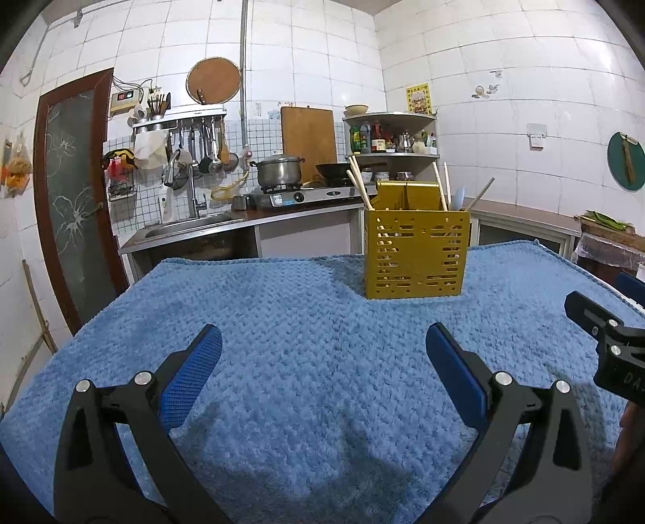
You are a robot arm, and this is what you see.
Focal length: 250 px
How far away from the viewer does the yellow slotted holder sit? 32.8 cm
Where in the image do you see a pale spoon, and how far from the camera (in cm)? 456,200, 33.9 cm
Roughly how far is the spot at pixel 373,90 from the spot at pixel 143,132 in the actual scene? 189.3 cm
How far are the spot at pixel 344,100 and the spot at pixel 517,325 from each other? 203.2 cm
